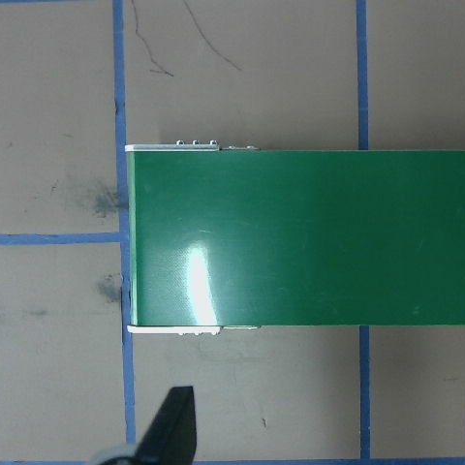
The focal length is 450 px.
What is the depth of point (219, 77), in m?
0.45
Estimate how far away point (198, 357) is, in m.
0.46
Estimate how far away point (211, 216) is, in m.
0.38
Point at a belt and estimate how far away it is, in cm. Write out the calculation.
Location: (368, 238)
Edge pixels: (364, 151), (364, 324)
Span in pixels = 324 − 151 = 173 px
Physical span ≈ 14.7 cm
Distance = focal length × physical span / span in pixels = 450 × 14.7 / 173 = 38.2 cm
